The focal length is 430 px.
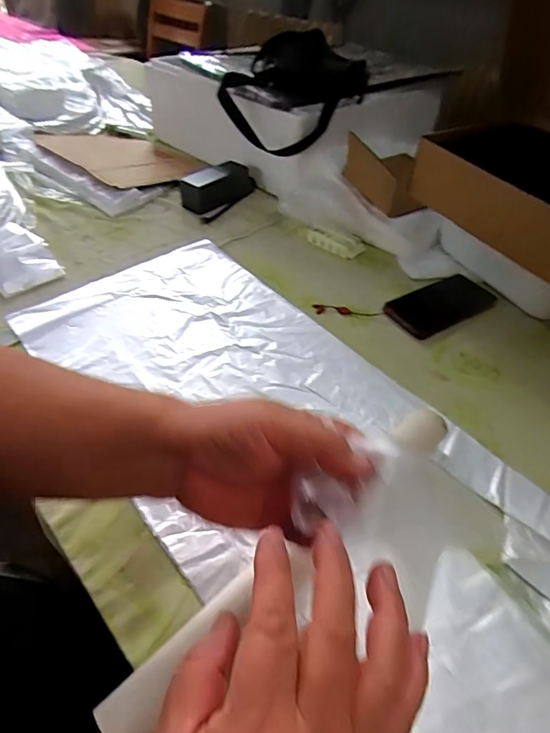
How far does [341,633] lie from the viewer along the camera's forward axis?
19.2cm

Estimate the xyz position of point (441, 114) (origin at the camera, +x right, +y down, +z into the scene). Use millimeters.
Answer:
(376, -567, 973)

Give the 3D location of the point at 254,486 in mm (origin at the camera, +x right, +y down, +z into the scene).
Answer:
(-12, 73, 261)

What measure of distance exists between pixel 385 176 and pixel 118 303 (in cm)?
53.7

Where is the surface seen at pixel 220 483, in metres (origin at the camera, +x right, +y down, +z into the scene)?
(-0.033, 0.071, 0.263)

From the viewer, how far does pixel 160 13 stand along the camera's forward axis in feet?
5.81

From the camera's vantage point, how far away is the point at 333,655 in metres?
0.19

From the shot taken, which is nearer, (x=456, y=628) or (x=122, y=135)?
(x=456, y=628)

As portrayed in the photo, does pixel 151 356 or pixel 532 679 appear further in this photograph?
pixel 151 356

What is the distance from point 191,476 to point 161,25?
2.29 metres

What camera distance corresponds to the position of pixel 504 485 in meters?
0.42

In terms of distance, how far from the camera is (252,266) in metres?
0.69

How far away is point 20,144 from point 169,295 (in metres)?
0.60

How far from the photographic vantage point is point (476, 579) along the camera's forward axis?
1.152 feet

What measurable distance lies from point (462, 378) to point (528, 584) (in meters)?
0.24

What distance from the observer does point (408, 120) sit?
0.88m

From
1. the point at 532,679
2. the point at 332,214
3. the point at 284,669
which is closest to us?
the point at 284,669

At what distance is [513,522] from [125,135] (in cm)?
108.8

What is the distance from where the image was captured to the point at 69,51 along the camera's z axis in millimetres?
1223

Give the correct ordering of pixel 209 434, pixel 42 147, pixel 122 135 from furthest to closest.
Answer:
pixel 122 135 > pixel 42 147 > pixel 209 434

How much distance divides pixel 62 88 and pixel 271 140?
0.73 m

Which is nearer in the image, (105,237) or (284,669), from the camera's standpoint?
(284,669)

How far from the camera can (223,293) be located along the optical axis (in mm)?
613
